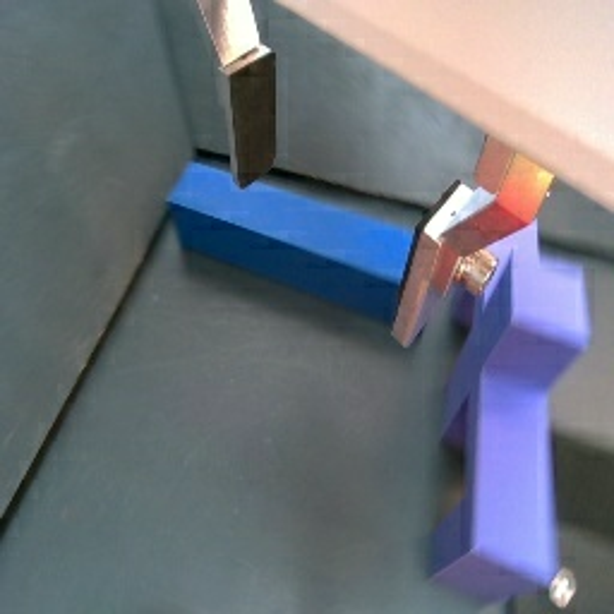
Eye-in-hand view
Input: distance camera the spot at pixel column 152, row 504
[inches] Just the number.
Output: 8.6
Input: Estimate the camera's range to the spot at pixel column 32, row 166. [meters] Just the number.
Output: 0.244
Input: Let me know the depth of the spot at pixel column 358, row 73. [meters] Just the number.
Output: 0.317
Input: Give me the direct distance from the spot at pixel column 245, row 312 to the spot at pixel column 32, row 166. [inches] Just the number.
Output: 6.2
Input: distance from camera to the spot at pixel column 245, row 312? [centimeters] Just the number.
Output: 28.0
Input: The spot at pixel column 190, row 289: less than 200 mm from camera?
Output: no
